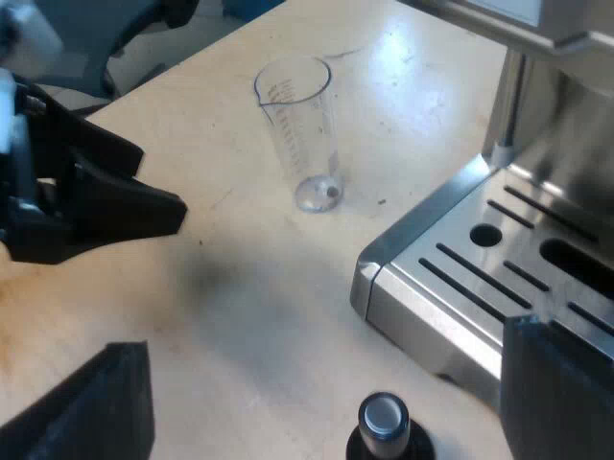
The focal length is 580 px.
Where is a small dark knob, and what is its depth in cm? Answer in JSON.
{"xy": [385, 424], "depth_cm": 28.1}
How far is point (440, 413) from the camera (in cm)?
35.1
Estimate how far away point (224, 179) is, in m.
0.504
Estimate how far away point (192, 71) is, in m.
0.612
